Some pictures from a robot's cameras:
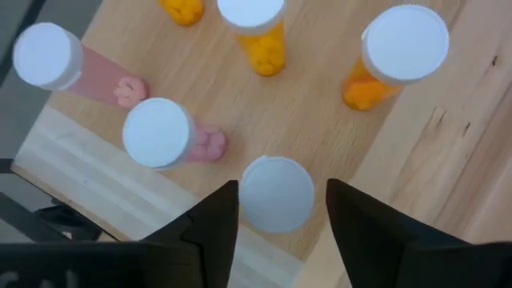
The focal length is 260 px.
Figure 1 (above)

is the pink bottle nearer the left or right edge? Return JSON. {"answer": "left"}
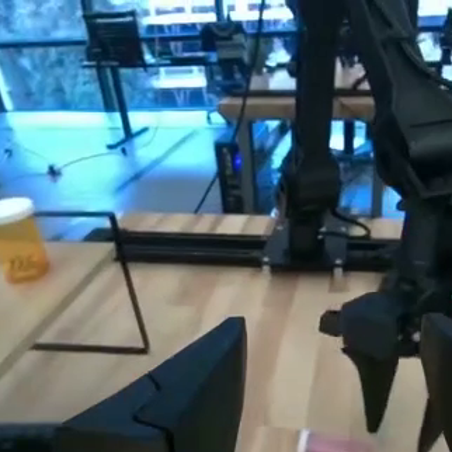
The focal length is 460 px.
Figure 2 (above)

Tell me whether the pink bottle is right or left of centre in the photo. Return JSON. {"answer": "right"}
